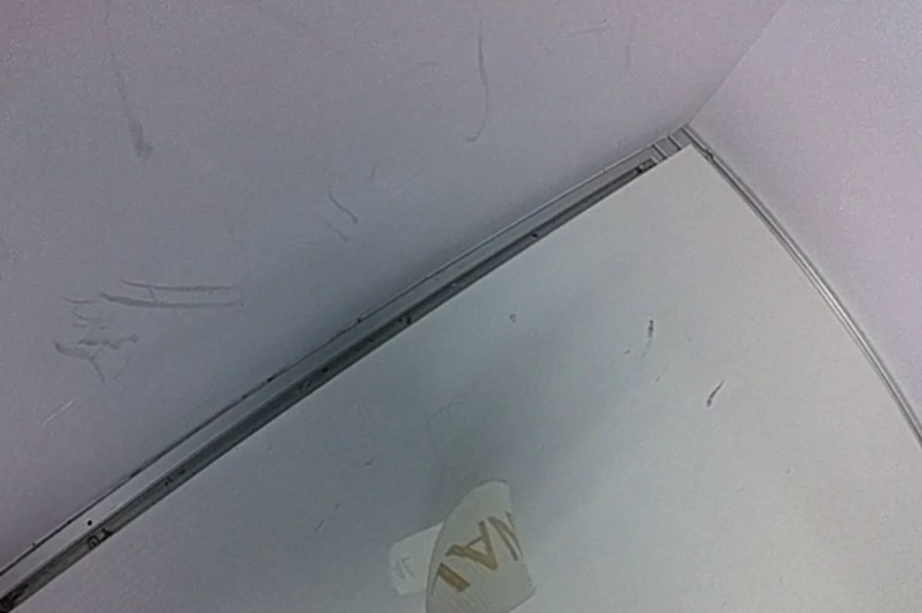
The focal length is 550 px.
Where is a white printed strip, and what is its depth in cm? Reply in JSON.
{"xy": [409, 555], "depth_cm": 26.3}
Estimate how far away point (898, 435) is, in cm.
37.5
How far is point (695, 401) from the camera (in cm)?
33.3
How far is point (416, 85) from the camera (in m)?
0.16
